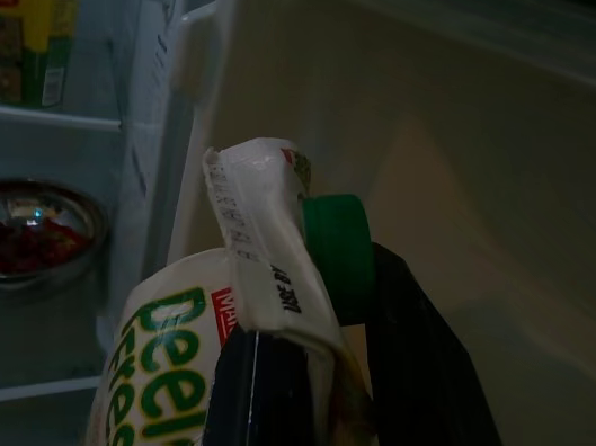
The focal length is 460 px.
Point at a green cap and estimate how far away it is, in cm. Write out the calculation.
Position in the image: (337, 232)
Opposite edges: (330, 197), (352, 323)
Apparent size = √((352 - 330)² + (323 - 197)²) = 128 px
True size ≈ 2.6 cm
Depth = focal length × true size / apparent size = 460 × 2.6 / 128 = 9.3 cm
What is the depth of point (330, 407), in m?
0.070
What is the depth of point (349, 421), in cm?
7.3
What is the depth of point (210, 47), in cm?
16.9
